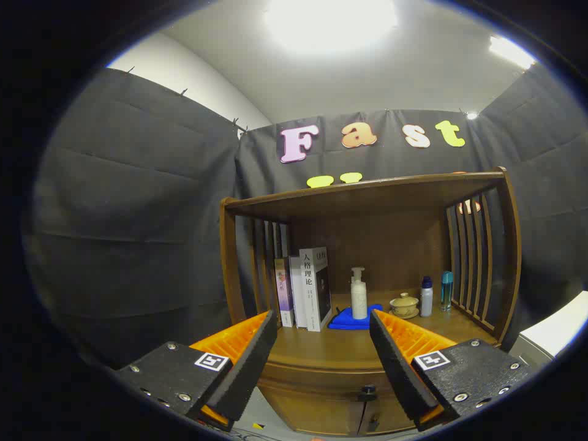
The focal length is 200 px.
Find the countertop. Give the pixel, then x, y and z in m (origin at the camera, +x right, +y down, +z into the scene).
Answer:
(322, 349), at (0.053, 0.334, 0.362)

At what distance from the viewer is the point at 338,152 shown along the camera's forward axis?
1173mm

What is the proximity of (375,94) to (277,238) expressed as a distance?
2.548 m

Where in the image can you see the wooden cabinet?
(378, 266)

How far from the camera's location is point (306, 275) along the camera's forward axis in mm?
484

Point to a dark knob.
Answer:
(367, 389)

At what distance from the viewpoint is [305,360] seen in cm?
32.0

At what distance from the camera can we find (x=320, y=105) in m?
2.359

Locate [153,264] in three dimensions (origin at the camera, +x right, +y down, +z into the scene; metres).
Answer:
(-0.638, 0.212, 0.713)

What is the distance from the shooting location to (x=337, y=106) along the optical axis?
233.8 cm

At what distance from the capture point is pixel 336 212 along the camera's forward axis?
52.2cm

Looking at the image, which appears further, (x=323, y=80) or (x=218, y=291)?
(x=323, y=80)

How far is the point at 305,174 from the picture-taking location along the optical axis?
1219mm

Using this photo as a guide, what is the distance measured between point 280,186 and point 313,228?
647 mm

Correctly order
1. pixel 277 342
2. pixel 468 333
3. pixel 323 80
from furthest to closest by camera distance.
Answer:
pixel 323 80
pixel 277 342
pixel 468 333

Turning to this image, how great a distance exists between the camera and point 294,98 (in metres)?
2.262

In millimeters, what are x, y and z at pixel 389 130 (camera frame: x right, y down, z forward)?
(597, -693, 1083)

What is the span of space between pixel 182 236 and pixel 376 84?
263.4 centimetres

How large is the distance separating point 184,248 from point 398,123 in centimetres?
153.4

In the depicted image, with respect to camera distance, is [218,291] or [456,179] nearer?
[456,179]
